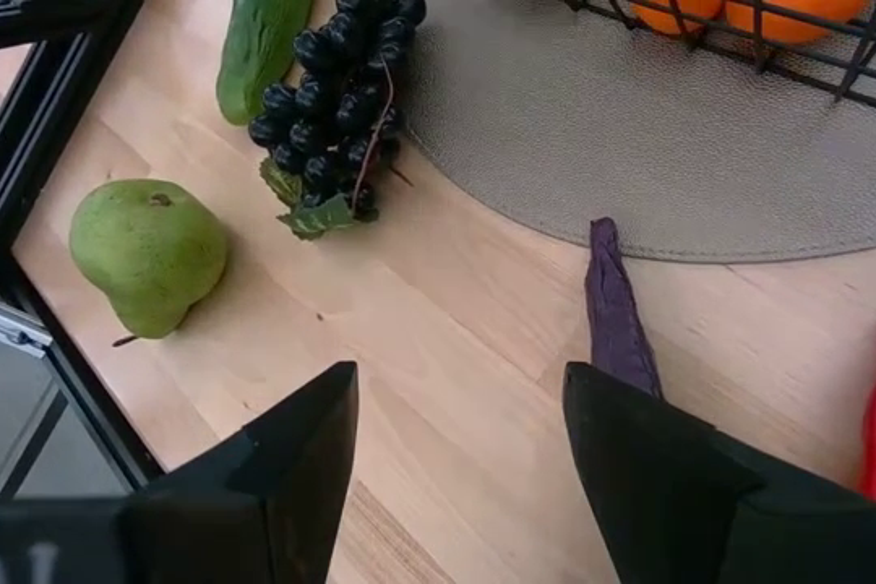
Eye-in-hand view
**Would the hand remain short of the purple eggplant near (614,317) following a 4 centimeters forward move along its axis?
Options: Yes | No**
Yes

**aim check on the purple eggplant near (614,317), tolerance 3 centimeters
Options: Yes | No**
No

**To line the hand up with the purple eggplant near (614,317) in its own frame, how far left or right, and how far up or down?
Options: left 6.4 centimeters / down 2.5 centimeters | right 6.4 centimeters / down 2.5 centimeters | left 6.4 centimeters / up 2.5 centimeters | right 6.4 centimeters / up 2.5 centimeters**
right 6.4 centimeters / down 2.5 centimeters

